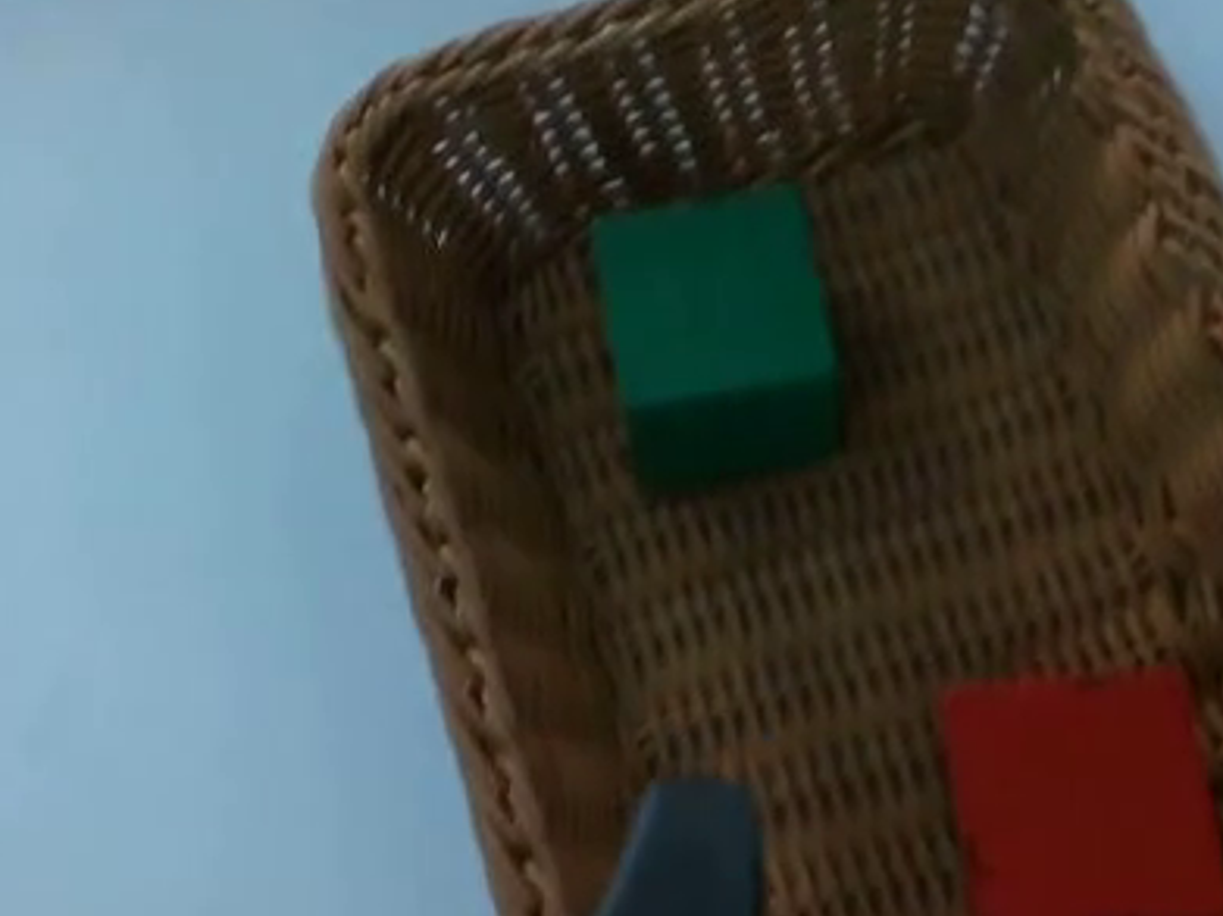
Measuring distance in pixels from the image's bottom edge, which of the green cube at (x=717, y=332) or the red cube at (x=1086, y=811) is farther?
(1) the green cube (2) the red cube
(1)

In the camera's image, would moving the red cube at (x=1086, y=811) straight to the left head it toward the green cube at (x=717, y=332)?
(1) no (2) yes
(2)

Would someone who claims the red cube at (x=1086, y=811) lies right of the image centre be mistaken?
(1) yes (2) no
(2)

